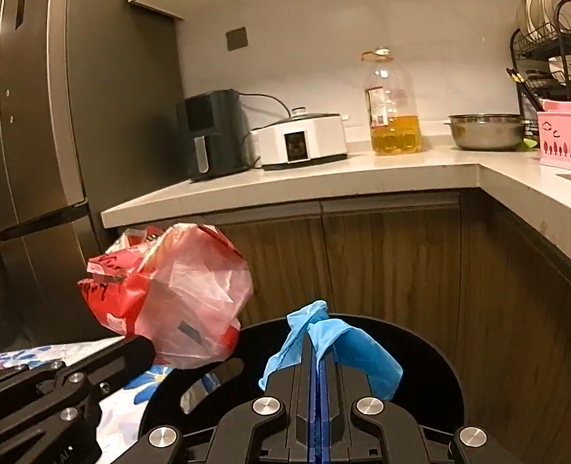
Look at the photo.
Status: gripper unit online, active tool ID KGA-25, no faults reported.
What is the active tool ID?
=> KGA-25
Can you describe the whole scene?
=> This is a kitchen with dark wood cabinets and a light countertop holding a black appliance, a white cooker, a glass jar of yellow liquid and a metal bowl. In the foreground, black gripper parts reach toward crumpled blue material by a round black opening. A crumpled red and clear plastic bag is on the left.
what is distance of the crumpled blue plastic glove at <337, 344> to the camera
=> About 12 cm
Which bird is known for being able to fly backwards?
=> The hummingbird is known for being able to fly backwards.
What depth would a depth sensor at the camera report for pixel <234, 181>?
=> About 81 cm
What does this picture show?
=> A robot gripper in a kitchen is at a crumpled piece of thin blue material, in front of a round black opening.
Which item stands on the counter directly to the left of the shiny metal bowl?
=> A glass jar
